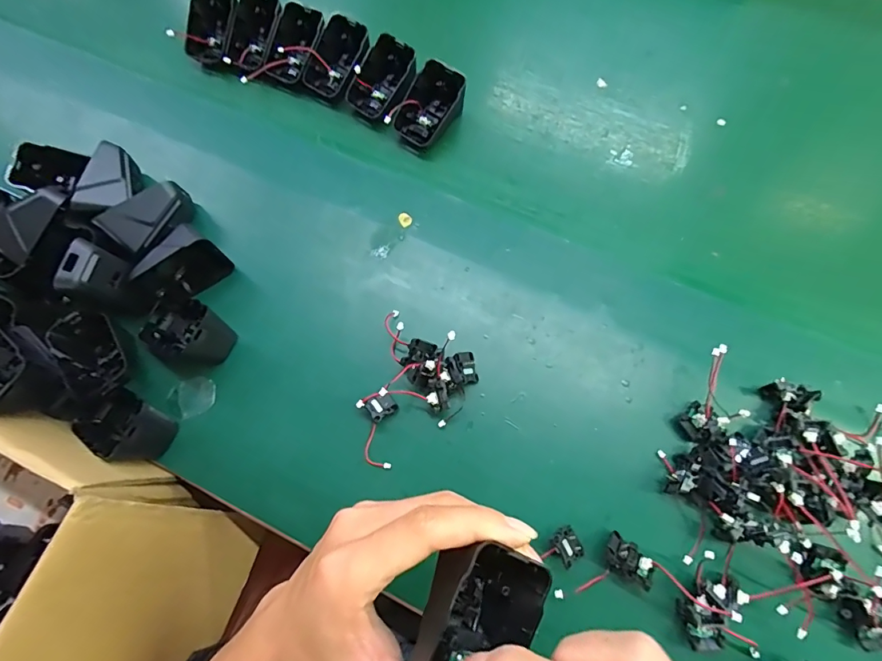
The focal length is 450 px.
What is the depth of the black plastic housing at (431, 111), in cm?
40.0
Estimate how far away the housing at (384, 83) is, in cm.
40.8
